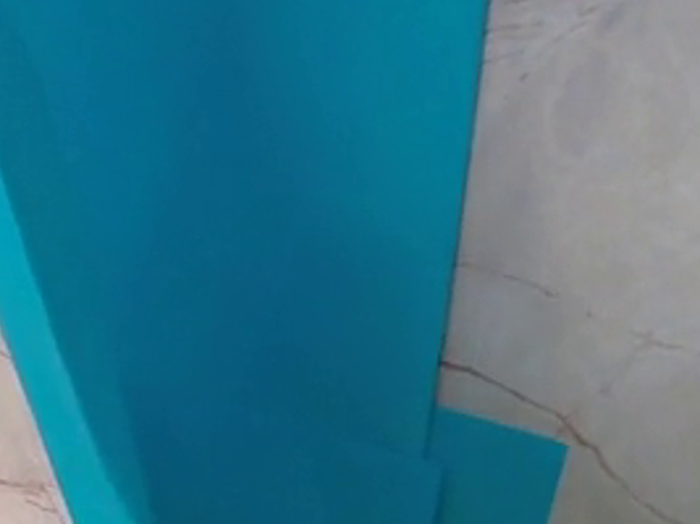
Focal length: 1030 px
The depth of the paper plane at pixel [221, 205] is 10.8 cm.
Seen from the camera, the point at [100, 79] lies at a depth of 11.5 cm.
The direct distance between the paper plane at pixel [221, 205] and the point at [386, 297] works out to 2.1 cm.
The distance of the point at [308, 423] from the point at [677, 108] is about 4.2 cm.
